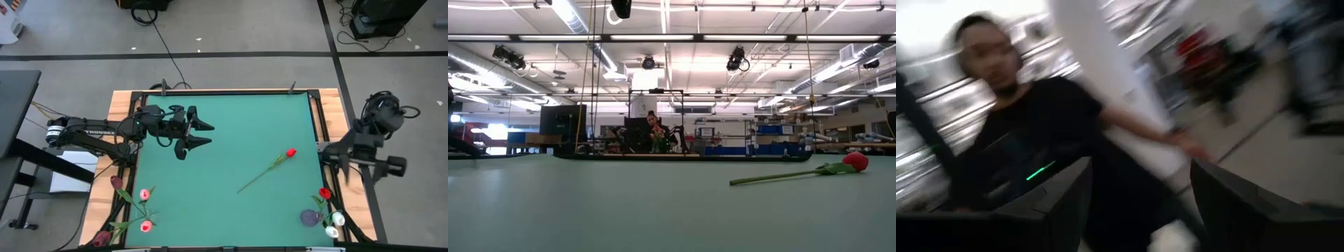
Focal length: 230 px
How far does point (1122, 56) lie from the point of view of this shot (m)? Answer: about 2.68 meters
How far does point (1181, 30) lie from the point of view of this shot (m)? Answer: about 3.76 meters
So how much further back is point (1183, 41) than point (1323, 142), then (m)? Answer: about 1.81 meters
